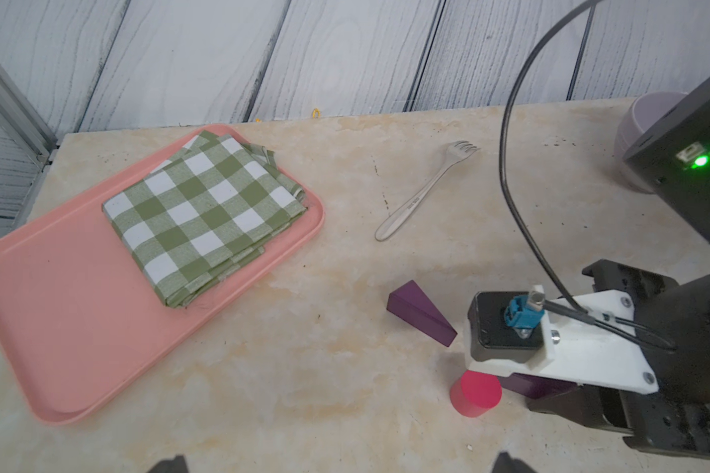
**Question:** tcp to the pink cylinder along the approach axis, how far
**Answer:** The pink cylinder: 0.125 m.

**Question:** How far ahead, along the approach direction, is the metal fork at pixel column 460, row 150 from the gripper fingers?
**Answer:** Roughly 0.360 m.

**Question:** sideways and vertical correction to aim the gripper at the metal fork?
**Answer:** Move 0.156 m right and 0.034 m up to align with the metal fork.

**Question:** How far do the fingertips need to slide left or right to match up with the pink cylinder?
**Answer:** It's 0.108 m right.

